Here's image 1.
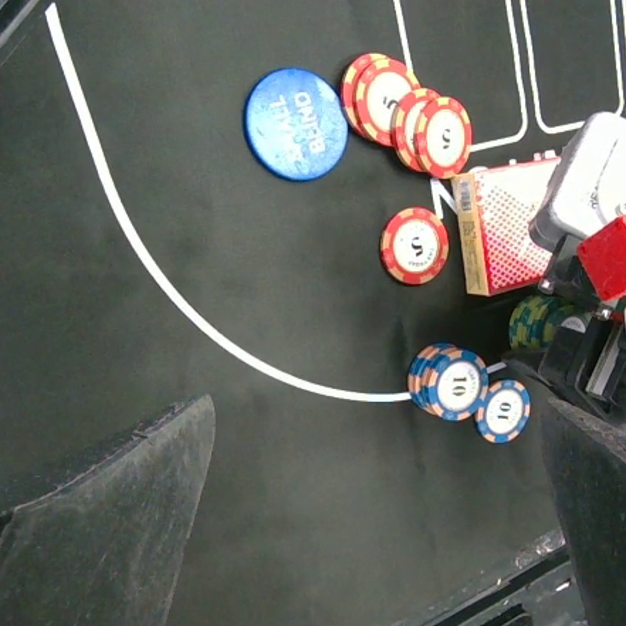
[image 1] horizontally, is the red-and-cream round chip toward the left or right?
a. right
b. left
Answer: a. right
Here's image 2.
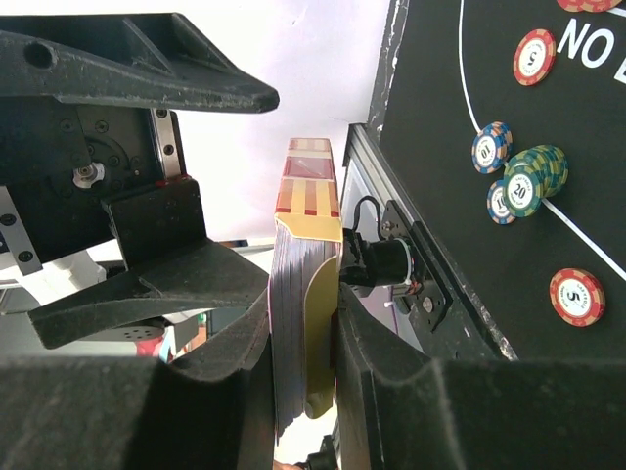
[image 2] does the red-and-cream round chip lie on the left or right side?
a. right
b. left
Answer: a. right
